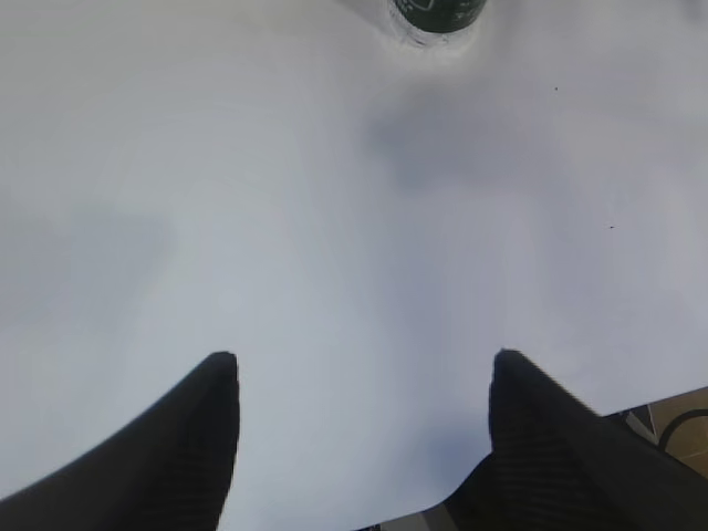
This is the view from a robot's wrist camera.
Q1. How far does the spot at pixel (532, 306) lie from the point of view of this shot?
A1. 356 mm

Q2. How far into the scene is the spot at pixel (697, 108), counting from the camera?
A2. 377 mm

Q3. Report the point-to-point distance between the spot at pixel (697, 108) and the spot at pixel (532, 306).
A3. 181 mm

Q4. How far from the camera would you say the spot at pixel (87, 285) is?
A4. 335 mm

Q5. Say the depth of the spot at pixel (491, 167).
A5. 362 mm

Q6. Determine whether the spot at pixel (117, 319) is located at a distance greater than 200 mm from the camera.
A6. yes

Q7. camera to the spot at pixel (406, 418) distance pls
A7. 344 mm

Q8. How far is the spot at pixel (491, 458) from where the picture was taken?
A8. 345 mm

